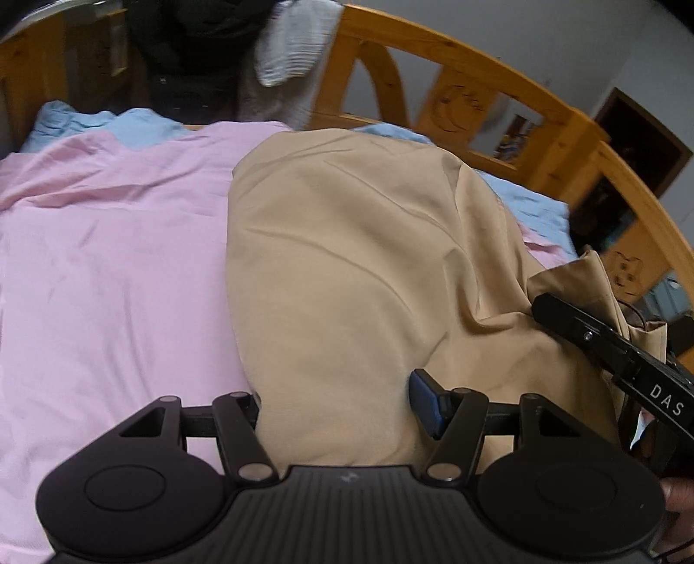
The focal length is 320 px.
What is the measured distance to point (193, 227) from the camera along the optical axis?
10.53 inches

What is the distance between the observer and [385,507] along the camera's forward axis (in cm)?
4.9

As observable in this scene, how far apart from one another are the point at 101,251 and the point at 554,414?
30.9 centimetres

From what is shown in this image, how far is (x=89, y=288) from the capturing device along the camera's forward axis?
19.2 centimetres

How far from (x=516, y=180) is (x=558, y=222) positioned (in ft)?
0.405

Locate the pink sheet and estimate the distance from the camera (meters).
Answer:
(108, 282), 0.204 meters

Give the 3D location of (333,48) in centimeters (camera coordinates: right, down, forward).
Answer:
(-2.4, -34.5, 34.5)

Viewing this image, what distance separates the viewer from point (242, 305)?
124 mm

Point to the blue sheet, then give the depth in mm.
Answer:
(142, 126), 322 mm

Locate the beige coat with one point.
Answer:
(348,260)

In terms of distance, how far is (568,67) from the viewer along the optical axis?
4.699 feet

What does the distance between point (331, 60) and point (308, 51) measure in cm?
37.2

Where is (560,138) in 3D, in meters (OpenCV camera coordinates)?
(0.429, -0.332, 0.500)

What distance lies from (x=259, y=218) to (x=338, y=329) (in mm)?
64

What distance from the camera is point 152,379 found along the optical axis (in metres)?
0.194

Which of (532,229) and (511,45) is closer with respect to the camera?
(532,229)

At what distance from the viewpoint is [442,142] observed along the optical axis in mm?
486

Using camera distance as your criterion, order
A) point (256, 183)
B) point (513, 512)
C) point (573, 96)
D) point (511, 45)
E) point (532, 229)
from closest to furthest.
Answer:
point (513, 512) < point (256, 183) < point (532, 229) < point (511, 45) < point (573, 96)

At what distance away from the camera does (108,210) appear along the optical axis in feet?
0.754

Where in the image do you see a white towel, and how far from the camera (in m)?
(295,47), 0.589 m

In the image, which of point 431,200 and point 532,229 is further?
point 532,229
